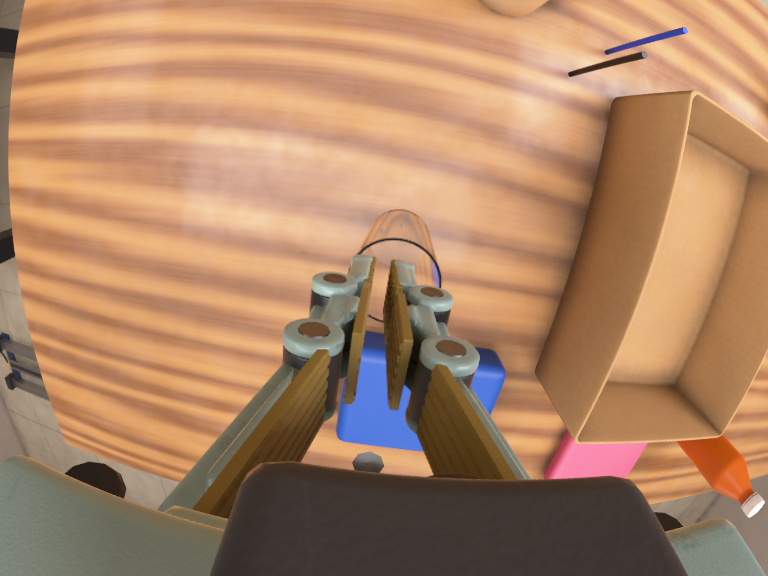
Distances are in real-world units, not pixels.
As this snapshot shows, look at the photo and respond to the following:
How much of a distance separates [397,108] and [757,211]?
476 millimetres

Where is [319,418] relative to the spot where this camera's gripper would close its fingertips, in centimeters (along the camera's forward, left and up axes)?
(-8.0, 1.9, -3.8)

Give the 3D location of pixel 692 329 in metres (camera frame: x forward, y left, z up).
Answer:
(0.434, -0.436, -0.059)

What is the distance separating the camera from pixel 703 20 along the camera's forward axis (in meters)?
0.288

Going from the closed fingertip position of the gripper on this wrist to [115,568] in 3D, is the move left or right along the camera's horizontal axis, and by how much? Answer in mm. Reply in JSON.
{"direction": "left", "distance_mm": 26}

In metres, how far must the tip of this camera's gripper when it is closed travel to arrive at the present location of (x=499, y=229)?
0.230

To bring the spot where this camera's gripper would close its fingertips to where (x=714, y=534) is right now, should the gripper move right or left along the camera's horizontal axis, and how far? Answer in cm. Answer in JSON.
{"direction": "right", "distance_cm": 5.4}

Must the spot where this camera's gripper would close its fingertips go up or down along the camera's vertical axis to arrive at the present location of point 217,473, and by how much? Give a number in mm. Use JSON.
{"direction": "down", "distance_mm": 32}

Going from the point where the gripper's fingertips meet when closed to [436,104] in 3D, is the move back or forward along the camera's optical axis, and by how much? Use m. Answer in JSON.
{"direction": "forward", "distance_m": 0.139}

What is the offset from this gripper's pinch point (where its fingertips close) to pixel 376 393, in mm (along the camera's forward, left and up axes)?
(189, 5, -103)

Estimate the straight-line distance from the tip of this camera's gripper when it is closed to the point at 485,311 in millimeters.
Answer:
247

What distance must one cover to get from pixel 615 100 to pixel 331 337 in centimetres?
38.8

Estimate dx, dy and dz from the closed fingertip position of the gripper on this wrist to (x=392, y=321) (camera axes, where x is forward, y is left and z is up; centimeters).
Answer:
(-3.1, -0.6, -0.9)

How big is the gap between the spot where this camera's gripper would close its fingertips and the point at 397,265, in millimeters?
21

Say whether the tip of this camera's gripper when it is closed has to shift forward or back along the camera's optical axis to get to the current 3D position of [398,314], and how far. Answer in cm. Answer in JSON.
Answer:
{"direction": "back", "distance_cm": 4.7}

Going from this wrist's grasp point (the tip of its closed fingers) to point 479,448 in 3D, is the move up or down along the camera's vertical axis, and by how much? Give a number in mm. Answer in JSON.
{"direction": "down", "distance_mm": 34}

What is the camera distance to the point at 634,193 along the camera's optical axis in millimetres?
296

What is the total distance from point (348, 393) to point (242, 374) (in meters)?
0.352

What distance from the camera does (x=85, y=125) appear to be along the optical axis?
33.6cm

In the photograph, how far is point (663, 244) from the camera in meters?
0.390
